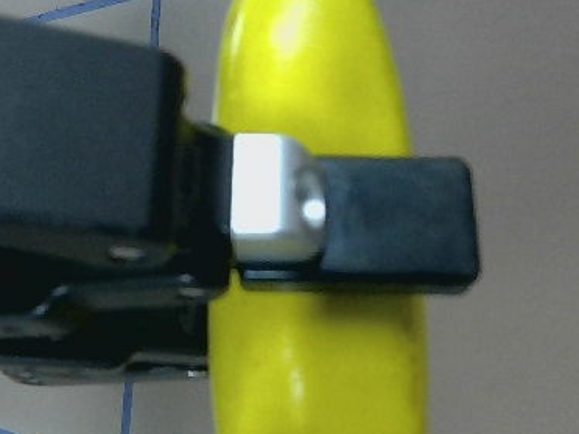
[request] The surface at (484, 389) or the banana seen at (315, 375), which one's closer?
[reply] The banana seen at (315, 375).
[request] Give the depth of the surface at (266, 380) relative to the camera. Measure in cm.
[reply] Around 12.7 centimetres.
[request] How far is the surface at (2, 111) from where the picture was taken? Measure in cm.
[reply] Around 7.9 centimetres.
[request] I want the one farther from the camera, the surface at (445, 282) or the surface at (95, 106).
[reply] The surface at (445, 282).
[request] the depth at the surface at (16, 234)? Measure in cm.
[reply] Around 8.3 centimetres.
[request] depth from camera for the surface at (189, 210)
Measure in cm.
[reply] Around 10.0 centimetres.
